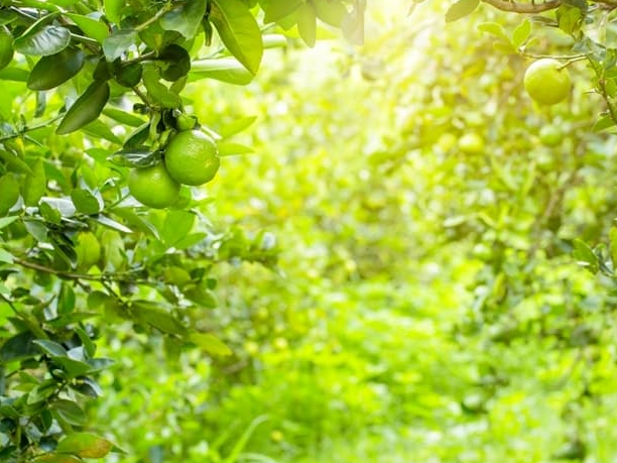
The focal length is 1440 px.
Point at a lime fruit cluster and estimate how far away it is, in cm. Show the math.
Pixel: (175, 169)
Edges: (135, 198), (215, 142)
Apparent size = √((215 - 135)² + (198 - 142)²) = 98 px
Physical size ≈ 8.2 cm
Distance from the camera = focal length × physical size / apparent size = 1440 × 8.2 / 98 = 120.5 cm
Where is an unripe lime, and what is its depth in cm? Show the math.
Pixel: (192, 157)
Edges: (172, 137), (211, 179)
Apparent size = √((211 - 172)² + (179 - 137)²) = 57 px
Physical size ≈ 4.7 cm
Distance from the camera = focal length × physical size / apparent size = 1440 × 4.7 / 57 = 118.7 cm
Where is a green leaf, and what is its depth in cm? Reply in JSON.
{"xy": [238, 30], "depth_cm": 118.9}
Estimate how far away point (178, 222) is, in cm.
149.1
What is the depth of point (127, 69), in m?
1.197
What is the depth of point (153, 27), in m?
1.165
